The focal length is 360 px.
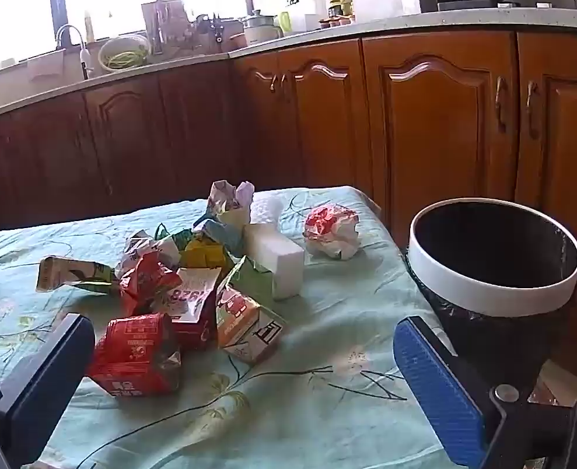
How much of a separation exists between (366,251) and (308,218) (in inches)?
2.92

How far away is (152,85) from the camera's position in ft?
4.695

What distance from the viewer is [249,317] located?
0.812 feet

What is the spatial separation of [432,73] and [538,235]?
1.676 ft

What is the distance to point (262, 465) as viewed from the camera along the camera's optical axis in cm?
18.3

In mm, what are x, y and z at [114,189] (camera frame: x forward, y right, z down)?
(1502, -793, -203)

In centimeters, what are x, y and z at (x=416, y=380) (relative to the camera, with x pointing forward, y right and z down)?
(9.6, 3.9, 4.3)

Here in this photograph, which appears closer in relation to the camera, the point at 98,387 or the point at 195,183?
the point at 98,387

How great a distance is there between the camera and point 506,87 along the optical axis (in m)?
0.574

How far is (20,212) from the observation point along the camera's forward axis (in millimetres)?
1286

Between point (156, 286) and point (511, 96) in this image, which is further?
point (511, 96)

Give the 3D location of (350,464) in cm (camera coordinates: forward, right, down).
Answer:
(17.8, 4.1, 13.4)

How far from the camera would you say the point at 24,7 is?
1428 millimetres

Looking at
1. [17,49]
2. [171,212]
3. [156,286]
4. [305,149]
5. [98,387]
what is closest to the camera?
[98,387]

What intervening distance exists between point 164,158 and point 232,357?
1.480m

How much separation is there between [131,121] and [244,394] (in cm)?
151.8

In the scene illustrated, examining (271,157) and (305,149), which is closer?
(305,149)

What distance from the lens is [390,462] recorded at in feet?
0.573

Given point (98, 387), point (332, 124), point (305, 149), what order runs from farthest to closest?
point (305, 149), point (332, 124), point (98, 387)

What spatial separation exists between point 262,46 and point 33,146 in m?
1.075

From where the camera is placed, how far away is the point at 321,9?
1.659 metres

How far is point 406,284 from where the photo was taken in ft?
1.071

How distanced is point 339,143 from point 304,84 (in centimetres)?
25.0
